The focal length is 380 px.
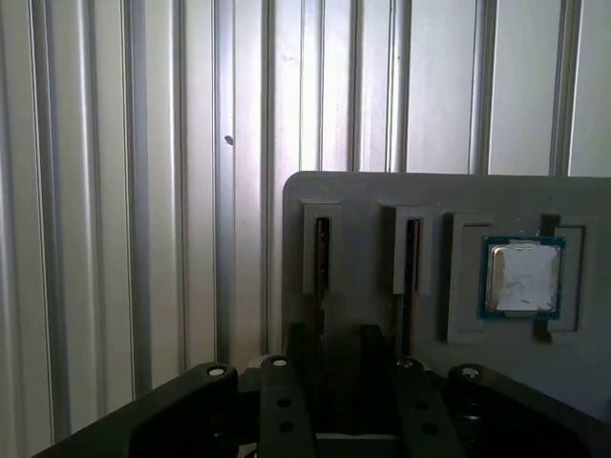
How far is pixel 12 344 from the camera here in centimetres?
17.7

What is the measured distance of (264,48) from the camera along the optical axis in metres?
0.169

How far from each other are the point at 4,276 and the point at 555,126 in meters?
0.267

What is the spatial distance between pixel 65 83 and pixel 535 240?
8.65 inches

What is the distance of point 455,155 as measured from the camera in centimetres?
17.5

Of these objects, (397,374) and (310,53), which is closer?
(397,374)

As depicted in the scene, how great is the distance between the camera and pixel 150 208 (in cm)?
17.4

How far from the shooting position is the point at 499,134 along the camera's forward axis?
0.175 metres

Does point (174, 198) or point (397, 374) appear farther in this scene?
point (174, 198)

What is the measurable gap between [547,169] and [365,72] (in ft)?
0.318

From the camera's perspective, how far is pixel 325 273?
157mm

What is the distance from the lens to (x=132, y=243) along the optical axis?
0.175 metres

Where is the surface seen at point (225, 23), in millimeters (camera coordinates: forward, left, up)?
(168, 36, 94)

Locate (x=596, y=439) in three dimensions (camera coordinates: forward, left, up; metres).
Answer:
(0.077, -0.060, -0.043)

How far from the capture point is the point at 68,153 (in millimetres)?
170

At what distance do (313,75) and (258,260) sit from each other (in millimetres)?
88

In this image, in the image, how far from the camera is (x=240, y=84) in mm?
170

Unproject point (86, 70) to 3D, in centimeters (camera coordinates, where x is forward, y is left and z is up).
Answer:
(16.8, 9.9, 7.4)

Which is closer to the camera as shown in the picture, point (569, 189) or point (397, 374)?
point (397, 374)

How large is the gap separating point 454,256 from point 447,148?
0.051m

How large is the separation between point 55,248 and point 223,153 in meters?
0.090
